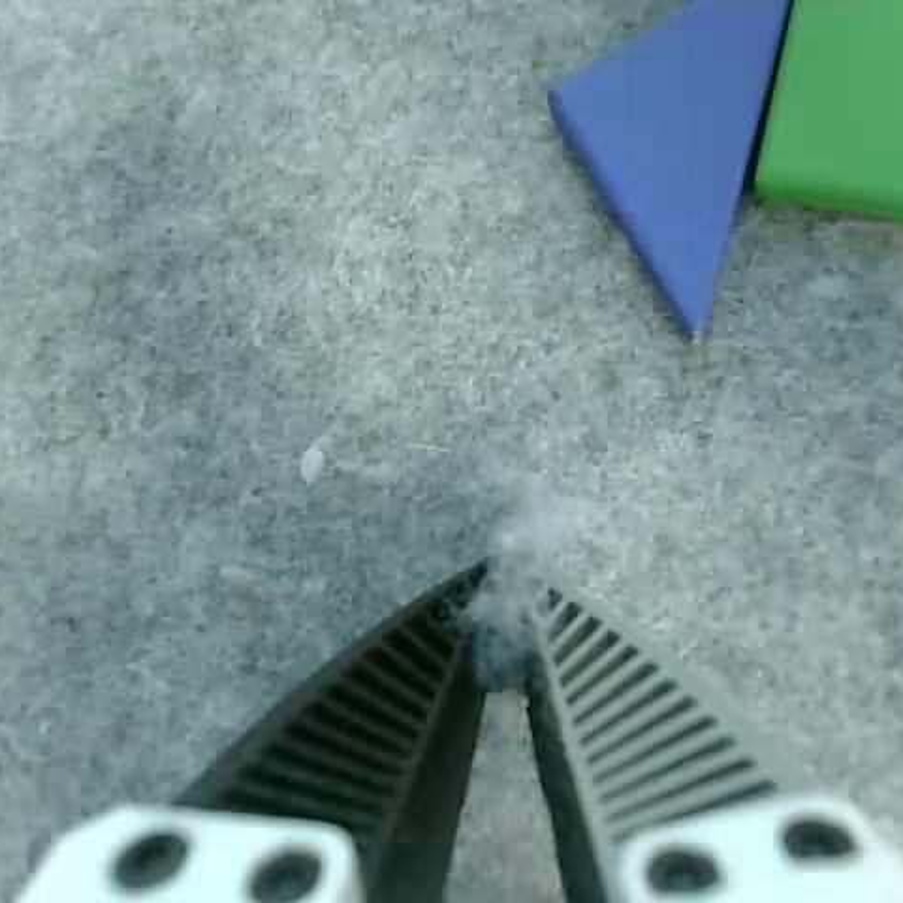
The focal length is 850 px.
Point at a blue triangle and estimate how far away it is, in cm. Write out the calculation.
Position in the image: (659, 117)
Opposite edges: (556, 121), (746, 170)
Size in the image = √((746 - 556)² + (170 - 121)²) = 196 px
Physical size ≈ 3.2 cm
Distance from the camera = focal length × physical size / size in the image = 850 × 3.2 / 196 = 13.9 cm
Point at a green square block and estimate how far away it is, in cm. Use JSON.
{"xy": [898, 93], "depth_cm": 12.8}
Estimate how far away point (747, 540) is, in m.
0.132
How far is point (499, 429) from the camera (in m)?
0.142
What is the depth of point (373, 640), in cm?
11.0
